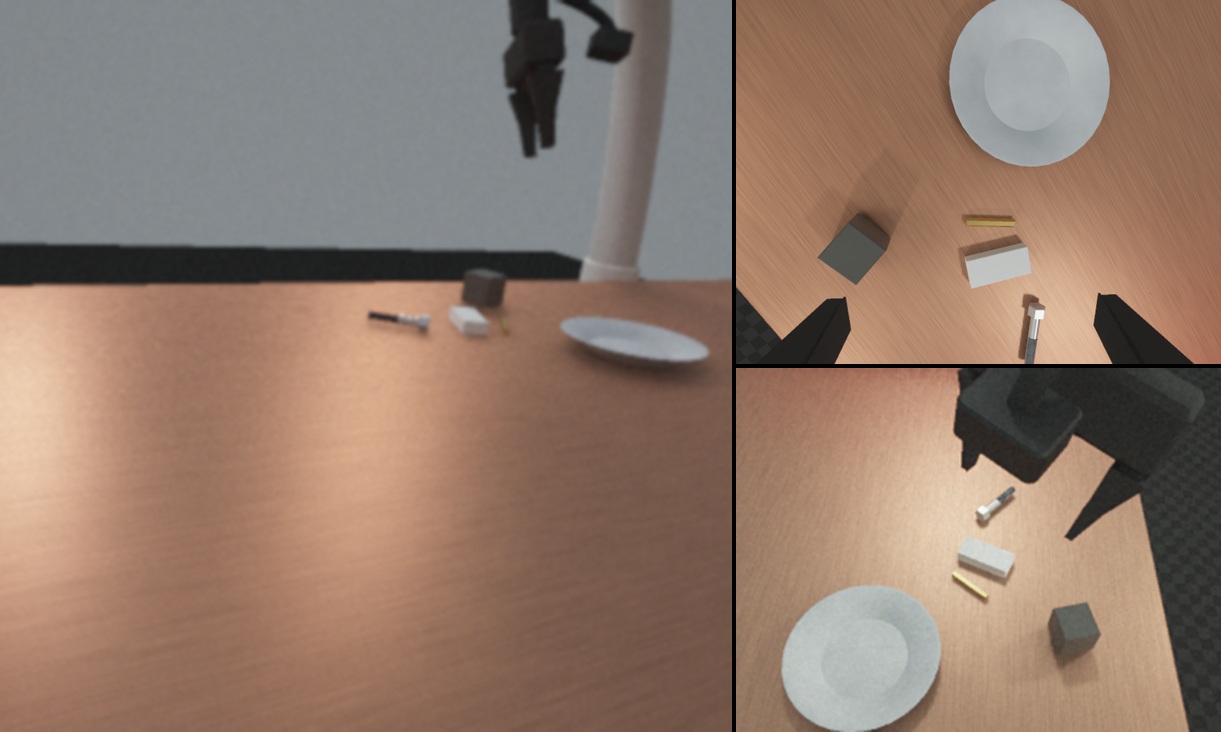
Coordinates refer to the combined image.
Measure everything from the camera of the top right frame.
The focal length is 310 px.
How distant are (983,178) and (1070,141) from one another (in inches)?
3.51

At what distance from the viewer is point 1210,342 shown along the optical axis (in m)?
0.37

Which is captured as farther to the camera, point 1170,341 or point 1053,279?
point 1170,341

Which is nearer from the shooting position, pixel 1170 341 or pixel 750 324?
pixel 1170 341

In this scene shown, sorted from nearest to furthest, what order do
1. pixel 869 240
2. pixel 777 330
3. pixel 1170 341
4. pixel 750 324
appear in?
pixel 869 240
pixel 777 330
pixel 1170 341
pixel 750 324

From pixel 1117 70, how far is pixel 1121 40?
2.9cm

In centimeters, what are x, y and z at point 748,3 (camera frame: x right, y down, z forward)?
(-18.3, -14.2, 25.0)

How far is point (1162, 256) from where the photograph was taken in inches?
13.48

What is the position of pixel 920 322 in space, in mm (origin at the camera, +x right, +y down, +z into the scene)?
(-57, 135, 300)

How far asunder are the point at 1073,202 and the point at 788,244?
26.8 cm

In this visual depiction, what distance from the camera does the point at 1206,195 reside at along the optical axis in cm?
34.5

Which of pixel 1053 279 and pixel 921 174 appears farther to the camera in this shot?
pixel 1053 279

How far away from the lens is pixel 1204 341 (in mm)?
364

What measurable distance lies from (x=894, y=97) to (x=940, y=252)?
148 millimetres

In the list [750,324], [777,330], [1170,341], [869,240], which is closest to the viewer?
[869,240]

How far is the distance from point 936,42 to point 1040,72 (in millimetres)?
99

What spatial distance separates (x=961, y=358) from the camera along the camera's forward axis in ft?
1.02

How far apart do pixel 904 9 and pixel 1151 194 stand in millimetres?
303

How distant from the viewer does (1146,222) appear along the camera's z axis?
334 millimetres

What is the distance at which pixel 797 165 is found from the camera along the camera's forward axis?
26.7cm

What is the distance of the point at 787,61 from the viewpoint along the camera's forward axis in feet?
0.85

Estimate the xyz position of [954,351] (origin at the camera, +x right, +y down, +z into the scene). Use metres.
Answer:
(-0.024, 0.169, 0.309)

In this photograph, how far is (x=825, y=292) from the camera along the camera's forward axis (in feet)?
0.92
